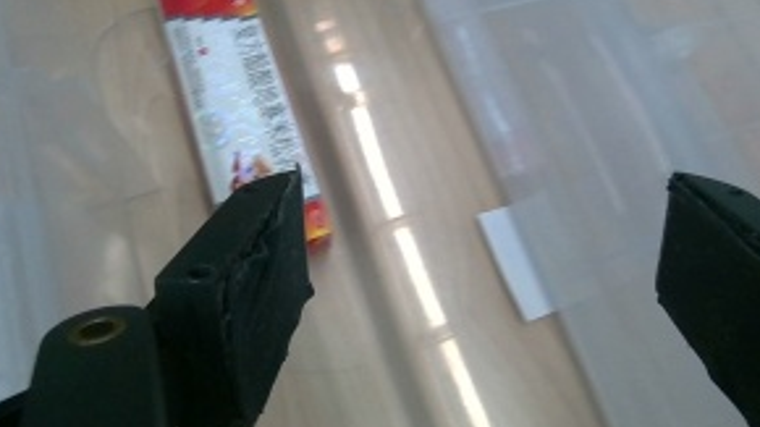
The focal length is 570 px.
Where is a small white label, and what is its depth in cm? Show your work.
Position in the image: (522, 263)
Edges: (490, 212), (540, 316)
Size in pixels = √((540 - 490)² + (316 - 212)²) = 115 px
Real size ≈ 5.2 cm
Depth = focal length · real size / size in pixels = 570 · 5.2 / 115 = 25.8 cm
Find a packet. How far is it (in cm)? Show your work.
Position in the image: (237, 95)
Edges: (189, 119), (284, 92)
Size in pixels = √((284 - 189)² + (119 - 92)²) = 99 px
Real size ≈ 4.0 cm
Depth = focal length · real size / size in pixels = 570 · 4.0 / 99 = 23.0 cm
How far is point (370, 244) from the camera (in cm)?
25.3
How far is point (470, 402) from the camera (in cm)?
23.6
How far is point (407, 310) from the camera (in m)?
0.245
